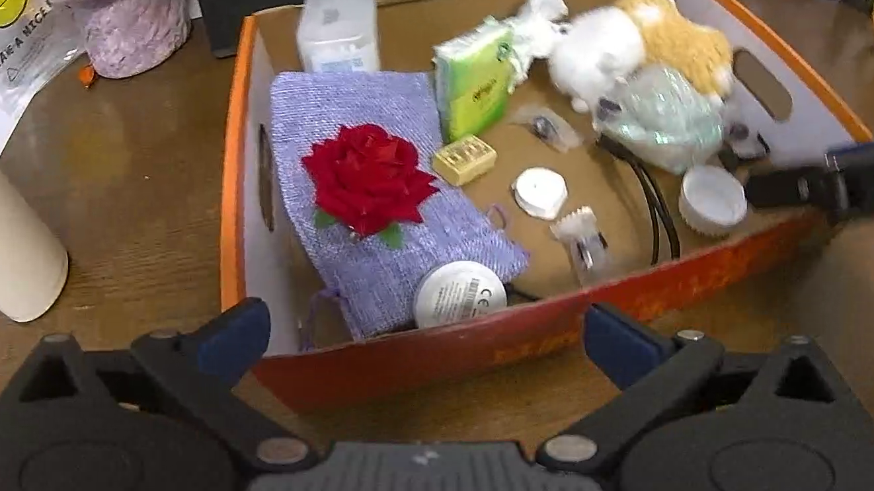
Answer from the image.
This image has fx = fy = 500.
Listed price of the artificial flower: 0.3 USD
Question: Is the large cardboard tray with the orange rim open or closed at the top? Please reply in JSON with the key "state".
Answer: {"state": "open"}

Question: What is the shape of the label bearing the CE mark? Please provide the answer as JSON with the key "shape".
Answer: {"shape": "round"}

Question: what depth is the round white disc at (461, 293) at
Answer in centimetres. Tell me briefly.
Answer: Maybe 19.8 cm.

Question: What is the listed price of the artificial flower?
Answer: 0.3 USD

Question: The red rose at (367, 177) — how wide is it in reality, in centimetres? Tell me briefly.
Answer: I'd say 5.2 cm.

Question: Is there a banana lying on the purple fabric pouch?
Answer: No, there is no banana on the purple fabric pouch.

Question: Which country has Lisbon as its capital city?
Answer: Portugal

